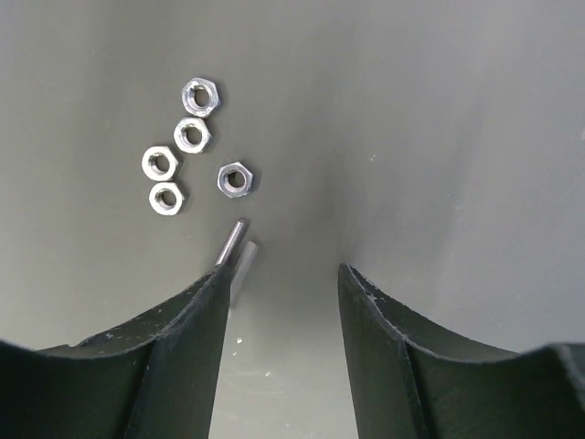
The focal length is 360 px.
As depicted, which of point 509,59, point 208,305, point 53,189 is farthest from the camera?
point 53,189

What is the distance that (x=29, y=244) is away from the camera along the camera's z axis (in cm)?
15.6

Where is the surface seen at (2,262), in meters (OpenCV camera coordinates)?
(-0.130, 0.018, 0.159)

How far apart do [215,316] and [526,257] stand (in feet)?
0.41

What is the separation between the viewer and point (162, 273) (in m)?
0.16

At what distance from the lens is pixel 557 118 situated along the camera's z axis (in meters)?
0.13

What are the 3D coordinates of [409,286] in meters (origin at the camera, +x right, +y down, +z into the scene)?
(0.050, 0.027, 0.152)

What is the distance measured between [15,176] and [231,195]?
0.09 metres

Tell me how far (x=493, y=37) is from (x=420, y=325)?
0.11 meters

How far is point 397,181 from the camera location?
14.2cm

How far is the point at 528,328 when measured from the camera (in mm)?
154

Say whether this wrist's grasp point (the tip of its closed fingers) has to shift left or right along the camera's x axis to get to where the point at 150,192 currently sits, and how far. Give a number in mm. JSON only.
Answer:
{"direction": "left", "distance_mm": 54}

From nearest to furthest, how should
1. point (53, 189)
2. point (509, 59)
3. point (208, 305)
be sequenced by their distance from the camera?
point (208, 305)
point (509, 59)
point (53, 189)

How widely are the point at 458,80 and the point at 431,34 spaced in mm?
19

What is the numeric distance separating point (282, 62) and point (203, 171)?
52mm

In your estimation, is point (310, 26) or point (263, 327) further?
point (263, 327)

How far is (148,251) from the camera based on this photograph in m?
0.15

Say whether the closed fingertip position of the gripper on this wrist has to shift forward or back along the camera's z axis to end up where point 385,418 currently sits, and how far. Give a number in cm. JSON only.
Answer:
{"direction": "back", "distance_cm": 7.1}

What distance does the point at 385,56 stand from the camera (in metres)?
0.13

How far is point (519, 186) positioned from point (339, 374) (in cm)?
11.1

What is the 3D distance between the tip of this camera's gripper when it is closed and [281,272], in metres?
0.005

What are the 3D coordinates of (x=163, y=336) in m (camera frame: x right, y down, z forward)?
(-0.027, 0.024, 0.075)

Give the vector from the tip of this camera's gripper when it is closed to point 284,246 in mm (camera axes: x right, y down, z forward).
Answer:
(0, -10, 2)

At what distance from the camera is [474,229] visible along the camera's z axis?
0.476ft

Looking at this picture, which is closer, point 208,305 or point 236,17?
point 208,305

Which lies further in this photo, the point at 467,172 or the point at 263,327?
the point at 263,327

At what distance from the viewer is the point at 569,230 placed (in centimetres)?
14.3
